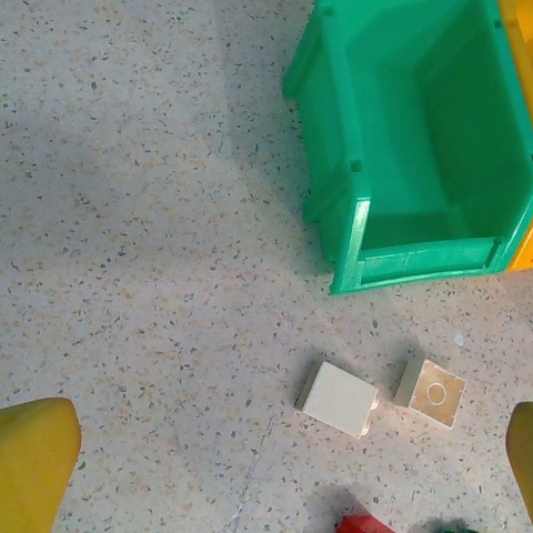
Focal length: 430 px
Operator: If the photo were rotated 360 degrees, which side would the green bin located at (430, 144) end up on, right or left?
Robot: Right
Operator: Which thirds line would the green bin located at (430, 144) have to cross the centre of the frame to reach: left or right?
Robot: Left
